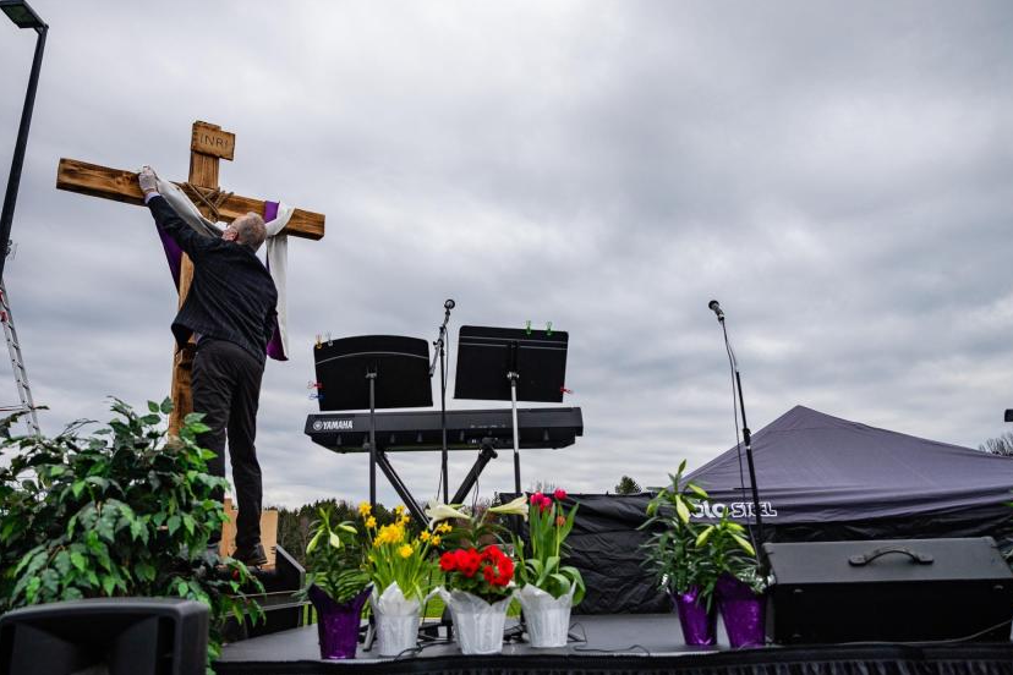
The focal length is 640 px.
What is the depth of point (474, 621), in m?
2.121
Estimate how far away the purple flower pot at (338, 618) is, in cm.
217.4
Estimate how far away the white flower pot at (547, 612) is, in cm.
222.9
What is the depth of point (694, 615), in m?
2.334
